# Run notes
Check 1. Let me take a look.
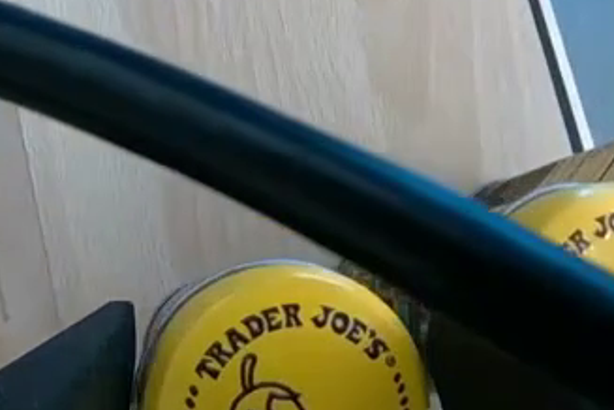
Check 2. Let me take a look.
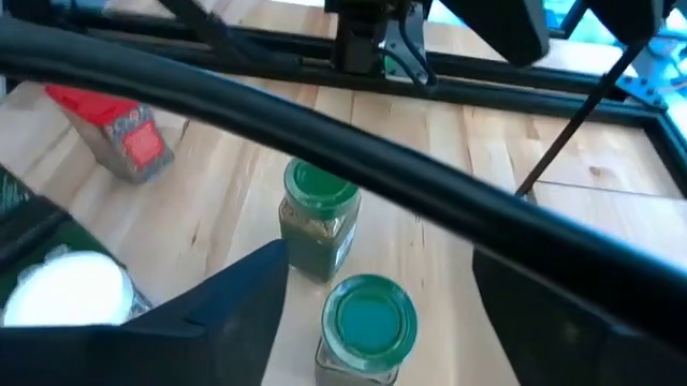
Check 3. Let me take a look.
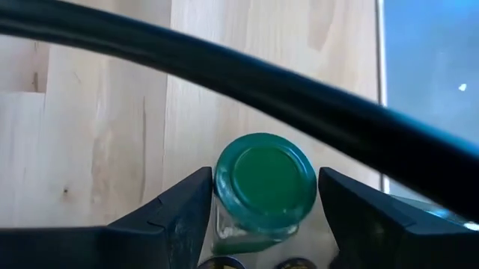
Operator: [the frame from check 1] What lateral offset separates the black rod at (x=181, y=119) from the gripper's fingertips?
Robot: left by 14 mm
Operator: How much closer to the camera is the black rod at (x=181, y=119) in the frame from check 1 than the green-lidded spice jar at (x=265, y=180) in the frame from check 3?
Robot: 55 mm
